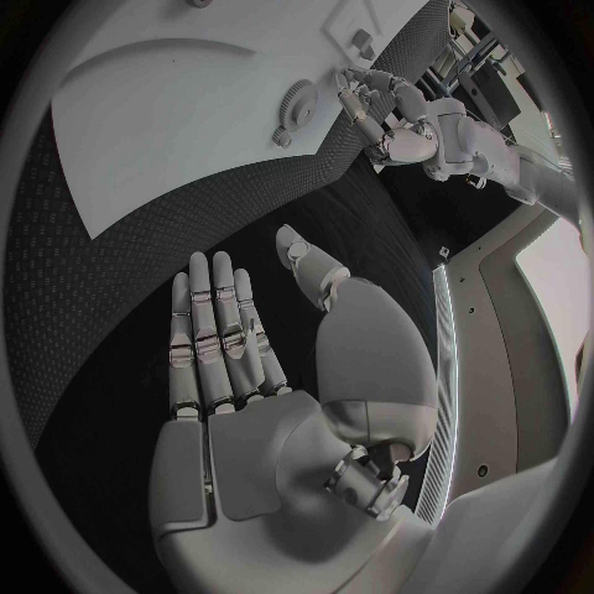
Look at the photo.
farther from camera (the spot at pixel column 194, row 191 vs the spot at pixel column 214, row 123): The spot at pixel column 194, row 191.
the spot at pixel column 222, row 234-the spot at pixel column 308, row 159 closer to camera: The spot at pixel column 222, row 234.
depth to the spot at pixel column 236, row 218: 281 mm.
